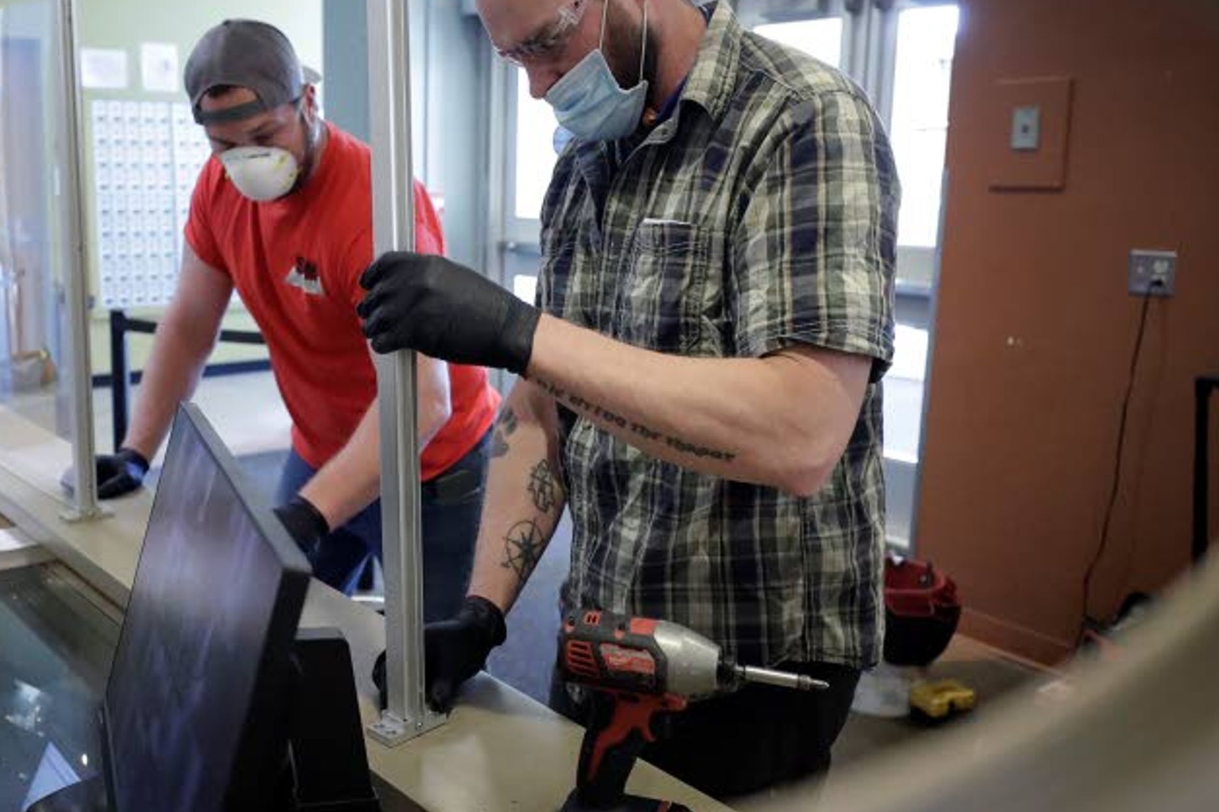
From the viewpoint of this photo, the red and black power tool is 1.1 m away.
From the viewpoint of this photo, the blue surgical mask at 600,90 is 1.4 m away.
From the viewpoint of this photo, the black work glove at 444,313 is 1.2 m away.
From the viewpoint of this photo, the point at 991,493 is 3.2 m away.
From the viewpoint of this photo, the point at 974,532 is 3.3 m away.
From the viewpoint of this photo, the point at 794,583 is 1.4 m away.
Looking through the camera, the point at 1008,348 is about 3.2 m away.
